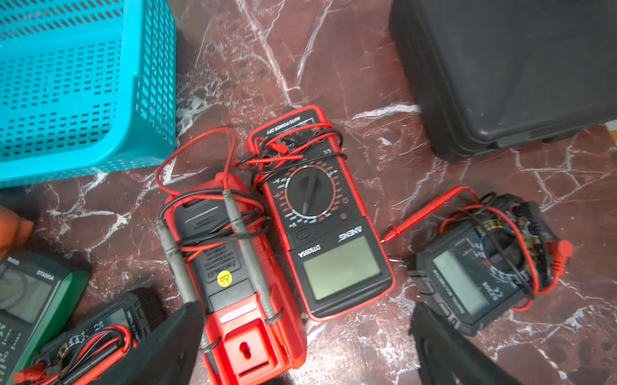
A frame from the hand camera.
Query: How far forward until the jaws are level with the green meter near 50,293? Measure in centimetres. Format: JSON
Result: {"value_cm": 8.8}
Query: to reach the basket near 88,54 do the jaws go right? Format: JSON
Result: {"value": false}
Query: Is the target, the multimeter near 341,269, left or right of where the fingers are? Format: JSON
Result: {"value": "right"}
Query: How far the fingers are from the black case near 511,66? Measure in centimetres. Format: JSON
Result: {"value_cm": 24.4}
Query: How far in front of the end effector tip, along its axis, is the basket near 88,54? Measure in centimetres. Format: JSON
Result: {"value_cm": 28.2}
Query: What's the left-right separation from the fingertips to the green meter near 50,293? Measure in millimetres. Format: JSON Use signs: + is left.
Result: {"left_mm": 258}
